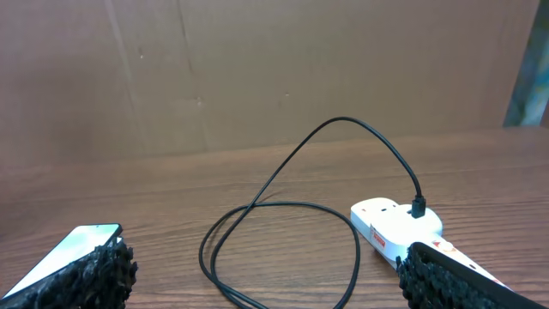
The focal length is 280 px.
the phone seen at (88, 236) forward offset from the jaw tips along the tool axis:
23.7 centimeters
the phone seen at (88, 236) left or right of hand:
Left
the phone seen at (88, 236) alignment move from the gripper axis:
Left by 26.4 centimeters; down by 20.1 centimeters
